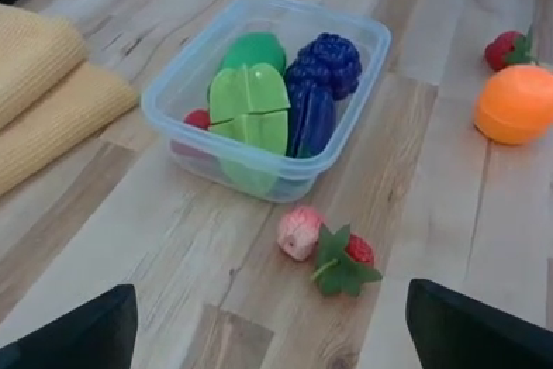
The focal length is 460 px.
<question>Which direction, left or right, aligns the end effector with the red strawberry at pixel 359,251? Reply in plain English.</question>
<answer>Going by the photo, right.</answer>
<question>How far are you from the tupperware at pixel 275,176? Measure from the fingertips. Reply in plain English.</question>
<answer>Something like 6.2 inches.</answer>
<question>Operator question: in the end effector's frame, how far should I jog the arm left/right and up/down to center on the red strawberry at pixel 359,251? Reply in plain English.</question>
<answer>Move the gripper 2.3 inches right and 1.5 inches down.</answer>
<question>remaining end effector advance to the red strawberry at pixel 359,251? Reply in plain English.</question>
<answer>Around 4.8 inches to go.</answer>
